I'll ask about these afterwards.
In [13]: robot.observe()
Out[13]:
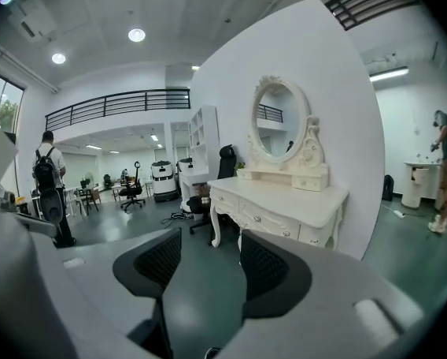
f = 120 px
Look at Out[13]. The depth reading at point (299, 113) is 62 centimetres.
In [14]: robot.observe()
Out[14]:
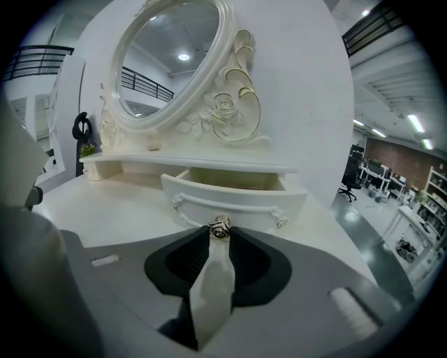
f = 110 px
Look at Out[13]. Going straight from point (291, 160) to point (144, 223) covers 228 centimetres.
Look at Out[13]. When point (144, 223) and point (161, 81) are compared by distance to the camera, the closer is point (144, 223).
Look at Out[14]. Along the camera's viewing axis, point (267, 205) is 11 centimetres out.
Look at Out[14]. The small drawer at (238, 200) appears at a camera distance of 11 centimetres.
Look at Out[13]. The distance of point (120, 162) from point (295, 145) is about 623 centimetres.
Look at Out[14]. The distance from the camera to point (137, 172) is 33 centimetres.
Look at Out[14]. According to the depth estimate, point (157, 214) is 16 centimetres from the camera.
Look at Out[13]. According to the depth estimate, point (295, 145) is 71 centimetres from the camera.
